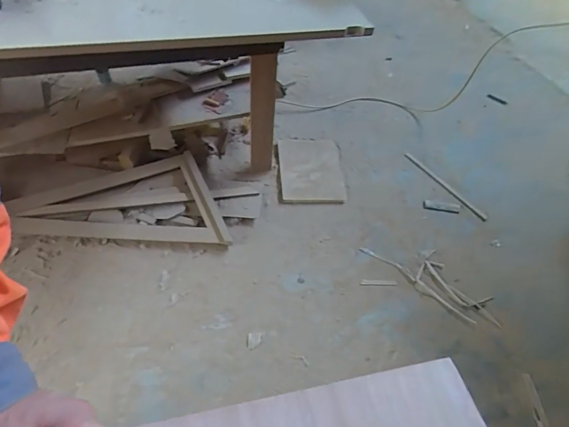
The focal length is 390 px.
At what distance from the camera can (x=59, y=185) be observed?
1.494 metres

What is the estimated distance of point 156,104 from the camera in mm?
1591

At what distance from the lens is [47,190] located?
1.465 meters

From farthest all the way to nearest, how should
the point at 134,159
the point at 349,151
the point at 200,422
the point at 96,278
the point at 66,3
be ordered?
1. the point at 349,151
2. the point at 134,159
3. the point at 96,278
4. the point at 66,3
5. the point at 200,422

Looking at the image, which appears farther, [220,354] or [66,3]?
[220,354]

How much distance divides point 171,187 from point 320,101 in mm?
1000

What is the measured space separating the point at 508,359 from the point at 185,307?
1013mm

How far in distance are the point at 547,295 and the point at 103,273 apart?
1.495m

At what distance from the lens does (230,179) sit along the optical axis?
5.481ft

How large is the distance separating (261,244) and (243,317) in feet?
0.988

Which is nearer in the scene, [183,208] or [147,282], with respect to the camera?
[147,282]

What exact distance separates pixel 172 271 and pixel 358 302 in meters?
0.645

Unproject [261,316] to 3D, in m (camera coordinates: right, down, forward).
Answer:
(-0.073, 0.332, 1.251)

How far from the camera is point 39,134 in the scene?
136.3 centimetres

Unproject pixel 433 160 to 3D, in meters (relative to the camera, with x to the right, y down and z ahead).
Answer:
(0.685, -0.246, 1.800)

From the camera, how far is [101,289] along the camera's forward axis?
1.279 metres

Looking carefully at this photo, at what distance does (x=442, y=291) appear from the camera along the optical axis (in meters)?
1.352

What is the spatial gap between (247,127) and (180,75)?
37.9 centimetres

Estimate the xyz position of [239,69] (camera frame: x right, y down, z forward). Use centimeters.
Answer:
(-18.7, -59.3, 160.7)

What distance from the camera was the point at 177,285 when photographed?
4.326 ft

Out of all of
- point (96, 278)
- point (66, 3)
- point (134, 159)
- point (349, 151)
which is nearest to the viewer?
point (66, 3)

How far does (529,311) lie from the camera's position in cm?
127.5

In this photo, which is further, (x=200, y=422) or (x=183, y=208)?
(x=183, y=208)
